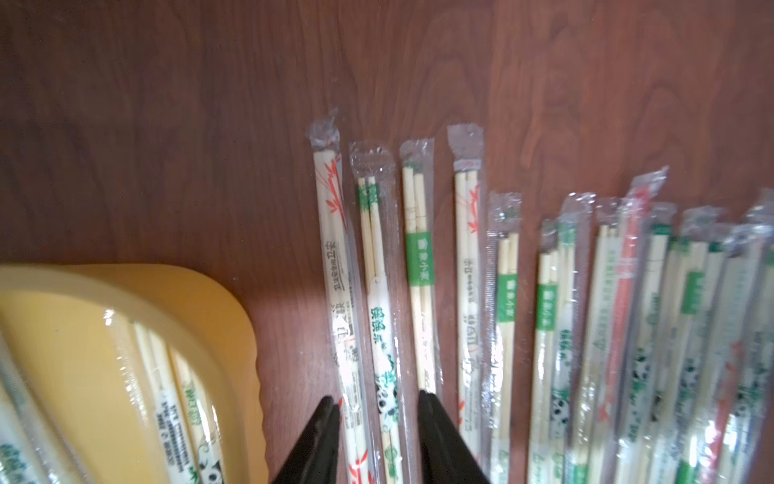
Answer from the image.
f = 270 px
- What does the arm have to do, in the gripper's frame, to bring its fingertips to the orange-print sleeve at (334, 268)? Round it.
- left by 3 centimeters, up by 1 centimeter, forward by 6 centimeters
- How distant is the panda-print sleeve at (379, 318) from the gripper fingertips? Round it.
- about 6 centimeters
